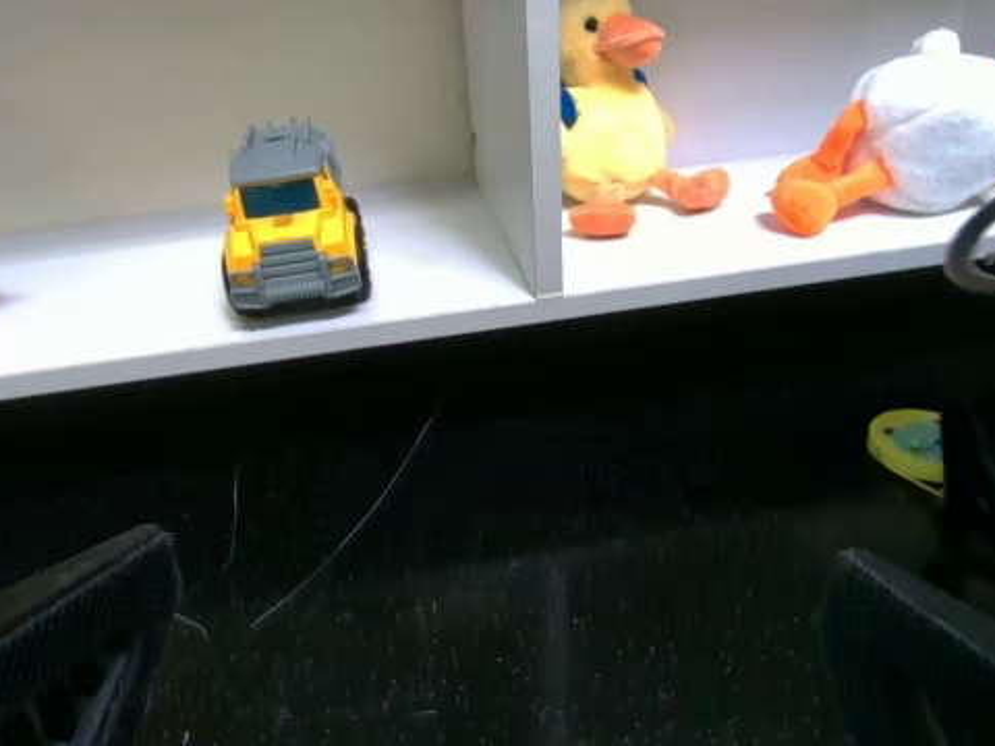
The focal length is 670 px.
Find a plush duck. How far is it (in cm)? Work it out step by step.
Pixel: (946, 123)
Opposite edges: (888, 65), (967, 202)
Span in the image = sqrt((967 - 888)^2 + (202 - 65)^2) = 158 px
Actual span: about 7.7 cm
Depth = focal length * actual span / span in the image = 670 * 7.7 / 158 = 32.7 cm
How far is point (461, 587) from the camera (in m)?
0.289
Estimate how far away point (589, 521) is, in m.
0.315
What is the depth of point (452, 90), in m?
0.435
